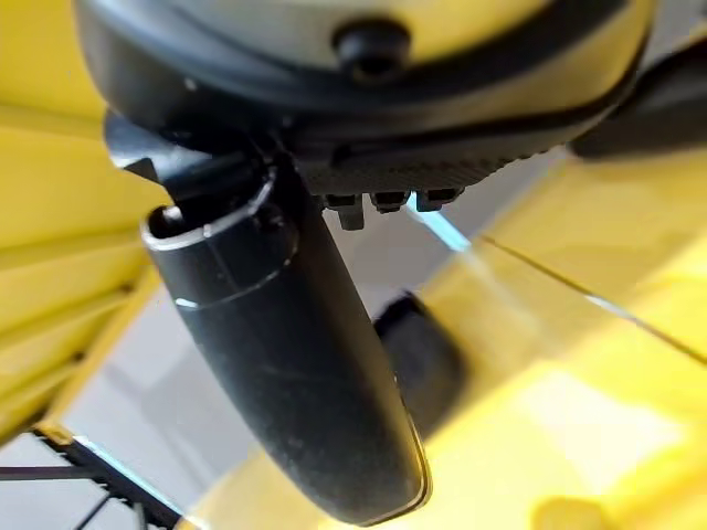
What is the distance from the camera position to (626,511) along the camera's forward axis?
12.6 centimetres

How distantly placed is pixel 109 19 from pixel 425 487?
0.124 m

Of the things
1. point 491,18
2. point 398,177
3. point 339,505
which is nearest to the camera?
point 491,18

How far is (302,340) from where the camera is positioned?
0.209 feet

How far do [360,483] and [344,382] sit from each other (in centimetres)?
3.5

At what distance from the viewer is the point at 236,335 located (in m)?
0.061

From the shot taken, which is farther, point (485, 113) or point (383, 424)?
point (383, 424)

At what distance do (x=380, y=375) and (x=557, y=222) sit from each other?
0.346 metres

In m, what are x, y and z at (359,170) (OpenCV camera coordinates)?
(0.001, -0.019, 0.061)

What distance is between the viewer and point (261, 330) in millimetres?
61

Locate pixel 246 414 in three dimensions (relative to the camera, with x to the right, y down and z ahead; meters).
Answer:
(-0.022, 0.029, 0.070)

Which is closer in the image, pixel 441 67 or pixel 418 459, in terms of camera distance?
pixel 441 67

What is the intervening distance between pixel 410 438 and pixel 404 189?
6.6 centimetres

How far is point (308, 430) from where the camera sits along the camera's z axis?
7.4 cm

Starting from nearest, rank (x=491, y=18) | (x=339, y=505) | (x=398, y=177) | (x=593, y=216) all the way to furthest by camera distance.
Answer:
1. (x=491, y=18)
2. (x=398, y=177)
3. (x=339, y=505)
4. (x=593, y=216)

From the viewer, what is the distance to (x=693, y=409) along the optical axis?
0.131 m

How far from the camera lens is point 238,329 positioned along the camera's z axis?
6.1cm

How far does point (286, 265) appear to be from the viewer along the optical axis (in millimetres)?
59

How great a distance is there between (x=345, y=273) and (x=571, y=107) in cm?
4.7

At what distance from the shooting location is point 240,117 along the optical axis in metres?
0.049

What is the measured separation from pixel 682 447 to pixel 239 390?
164 millimetres

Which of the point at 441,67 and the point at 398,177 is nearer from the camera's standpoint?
the point at 441,67

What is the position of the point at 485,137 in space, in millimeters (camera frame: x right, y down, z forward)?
(21, -22, 54)
